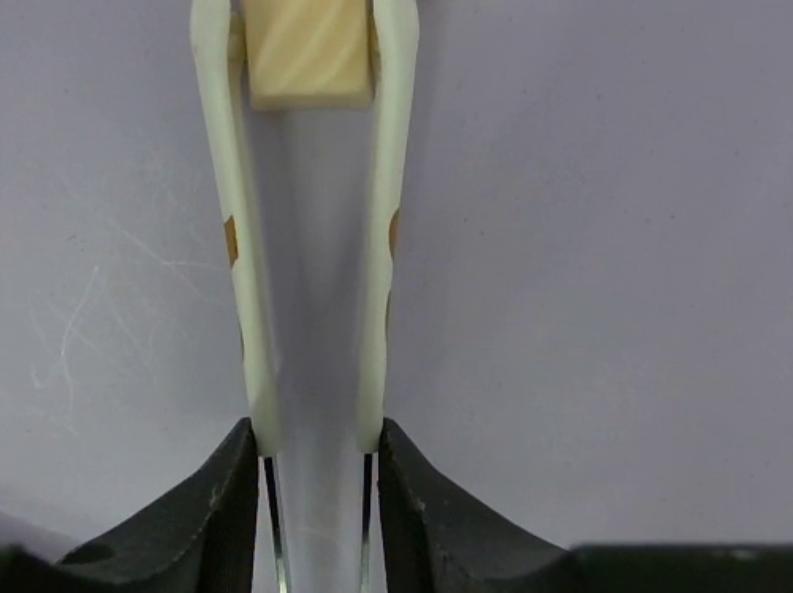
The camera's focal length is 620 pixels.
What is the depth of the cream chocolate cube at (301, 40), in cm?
12.5
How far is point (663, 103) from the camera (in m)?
0.135
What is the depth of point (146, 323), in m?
0.151
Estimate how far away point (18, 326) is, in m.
0.151
